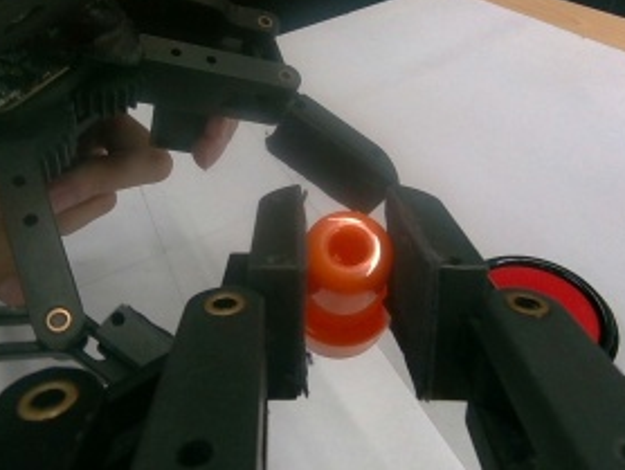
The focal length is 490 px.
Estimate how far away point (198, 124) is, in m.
0.16
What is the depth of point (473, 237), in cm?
26.6
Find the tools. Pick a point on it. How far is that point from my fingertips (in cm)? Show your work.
Where the fingertips would meet: pixel (341, 228), depth ≈ 11.2 cm
Tools: pixel (345, 268), depth ≈ 9.2 cm
Ahead = object depth - fingertip depth = 9.2 - 11.2 = -2.0 cm
Right of the fingertips ≈ -0.1 cm
Down from the fingertips ≈ 0.6 cm
Straight-line distance = √(ahead² + right² + down²) = √((-2.0)² + (-0.1)² + 0.6²) = 2.1 cm
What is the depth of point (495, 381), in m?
0.07
